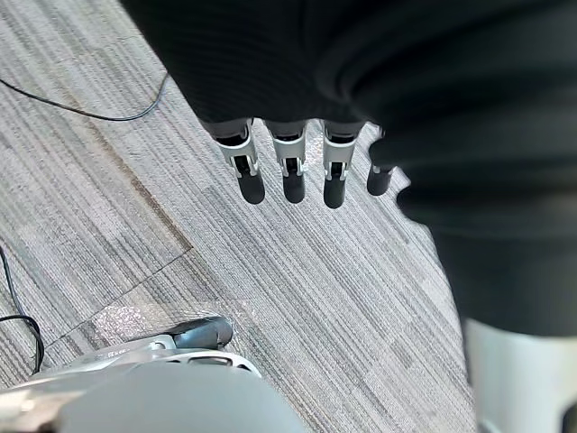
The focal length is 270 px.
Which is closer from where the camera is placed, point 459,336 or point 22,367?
point 22,367

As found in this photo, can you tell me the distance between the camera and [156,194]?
1.796ft

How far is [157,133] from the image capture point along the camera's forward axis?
0.562m

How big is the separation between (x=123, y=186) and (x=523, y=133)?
0.625 m

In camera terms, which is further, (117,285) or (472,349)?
(117,285)

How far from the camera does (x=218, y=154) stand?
0.578 meters

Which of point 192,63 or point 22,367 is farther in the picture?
point 22,367

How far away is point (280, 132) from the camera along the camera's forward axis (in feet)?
0.396

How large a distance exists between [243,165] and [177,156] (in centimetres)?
48.2

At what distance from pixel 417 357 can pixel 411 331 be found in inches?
2.19

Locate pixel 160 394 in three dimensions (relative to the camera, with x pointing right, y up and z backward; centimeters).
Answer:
(-5.9, -7.4, -12.0)

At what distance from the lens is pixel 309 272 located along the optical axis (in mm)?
576

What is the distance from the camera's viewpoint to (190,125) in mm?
577

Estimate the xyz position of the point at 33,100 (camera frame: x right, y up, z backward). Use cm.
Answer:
(-51.5, 24.4, -53.1)

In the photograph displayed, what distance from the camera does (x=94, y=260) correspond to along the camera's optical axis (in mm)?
515

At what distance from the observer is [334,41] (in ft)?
0.181

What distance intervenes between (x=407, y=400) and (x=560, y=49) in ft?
2.267

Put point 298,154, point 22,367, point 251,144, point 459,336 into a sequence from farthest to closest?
point 459,336
point 22,367
point 298,154
point 251,144

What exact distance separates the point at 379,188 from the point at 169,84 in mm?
572

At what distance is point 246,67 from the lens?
0.225 ft

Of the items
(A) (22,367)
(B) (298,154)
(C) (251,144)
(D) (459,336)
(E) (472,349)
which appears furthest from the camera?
(D) (459,336)

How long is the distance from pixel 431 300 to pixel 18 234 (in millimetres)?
839

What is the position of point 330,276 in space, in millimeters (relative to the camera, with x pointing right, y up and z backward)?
(73, -110, -582)
